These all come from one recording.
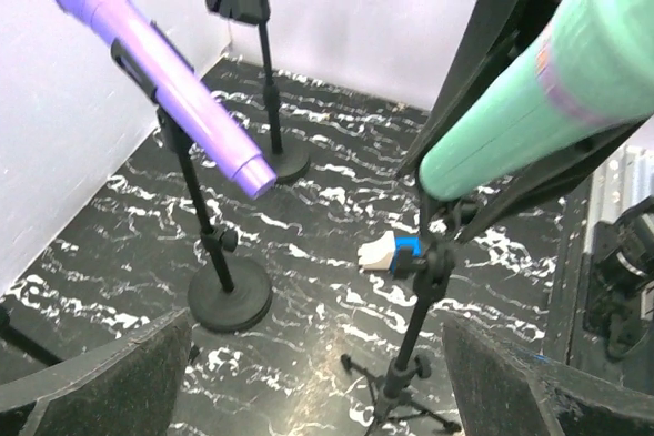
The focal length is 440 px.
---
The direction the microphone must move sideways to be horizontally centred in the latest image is right.
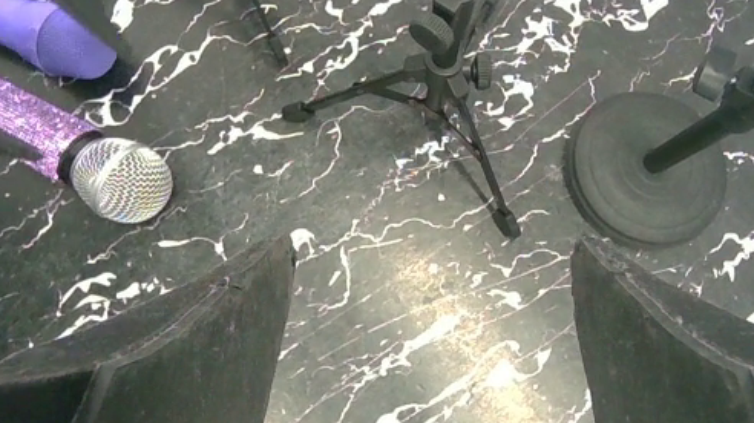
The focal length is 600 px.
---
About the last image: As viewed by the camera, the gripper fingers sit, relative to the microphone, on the right.
